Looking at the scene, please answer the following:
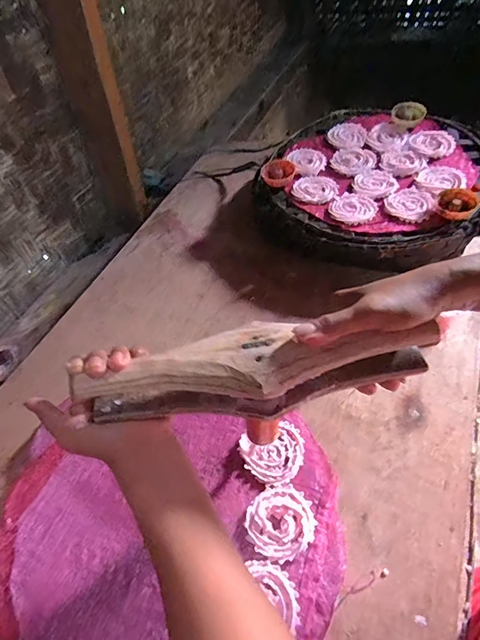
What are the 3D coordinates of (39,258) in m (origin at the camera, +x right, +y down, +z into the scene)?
(-0.411, -0.126, 0.820)

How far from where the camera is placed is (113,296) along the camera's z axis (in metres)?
0.669

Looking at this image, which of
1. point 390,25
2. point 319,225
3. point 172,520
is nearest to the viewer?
point 172,520

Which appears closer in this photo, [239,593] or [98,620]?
[239,593]

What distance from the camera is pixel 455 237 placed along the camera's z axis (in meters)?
0.603

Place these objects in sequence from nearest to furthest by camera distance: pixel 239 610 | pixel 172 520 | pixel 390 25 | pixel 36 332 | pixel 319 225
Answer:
1. pixel 239 610
2. pixel 172 520
3. pixel 319 225
4. pixel 36 332
5. pixel 390 25

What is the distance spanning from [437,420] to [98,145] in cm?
80.7

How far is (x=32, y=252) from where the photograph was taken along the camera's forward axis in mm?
802

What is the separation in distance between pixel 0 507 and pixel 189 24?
1.115 meters

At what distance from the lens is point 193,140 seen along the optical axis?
1.113m

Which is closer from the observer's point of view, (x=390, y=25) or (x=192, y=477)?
(x=192, y=477)

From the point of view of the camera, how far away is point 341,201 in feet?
2.198

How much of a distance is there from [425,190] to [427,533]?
51.4 cm

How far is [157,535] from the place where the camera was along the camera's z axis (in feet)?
1.014

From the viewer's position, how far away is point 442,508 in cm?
43.9

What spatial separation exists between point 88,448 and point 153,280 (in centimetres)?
41.3

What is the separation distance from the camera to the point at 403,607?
38.7 centimetres

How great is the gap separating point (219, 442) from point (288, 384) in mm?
227

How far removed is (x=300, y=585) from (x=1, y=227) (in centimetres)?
73.3

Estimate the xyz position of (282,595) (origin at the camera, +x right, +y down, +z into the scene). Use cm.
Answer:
(4.2, 26.6, 38.7)

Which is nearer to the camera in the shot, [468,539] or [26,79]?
[468,539]

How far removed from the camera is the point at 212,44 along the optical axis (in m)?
1.136

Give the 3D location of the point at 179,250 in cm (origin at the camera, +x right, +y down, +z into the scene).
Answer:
(-11.4, -13.2, 75.7)
